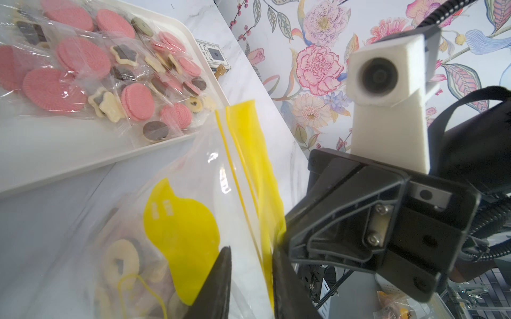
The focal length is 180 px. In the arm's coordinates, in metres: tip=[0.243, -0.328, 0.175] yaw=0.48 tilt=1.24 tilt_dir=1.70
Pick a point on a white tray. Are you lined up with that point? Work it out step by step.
White tray: pixel (52, 147)
Going straight down, the gripper lands at: (253, 256)
Offset right in the picture: about -0.117 m
Offset up in the picture: about 0.090 m
Picture right, in the arm's axes = (cos(yaw), sin(yaw)) = (cos(0.48), sin(0.48)) = (0.887, 0.462)
Picture up, in the arm's axes = (-sin(yaw), cos(yaw)) = (-0.462, 0.887)
Move = offset right * picture right + offset up * picture up = -0.117 * (0.887, 0.462) + 0.090 * (-0.462, 0.887) = (-0.145, 0.026) m
New position = tip + move = (0.243, -0.328) + (-0.145, 0.026) = (0.098, -0.302) m
Distance to move = sqrt((-0.145)^2 + 0.026^2) = 0.147 m
Lined up (within 0.02 m)? 0.147 >= 0.02, so no
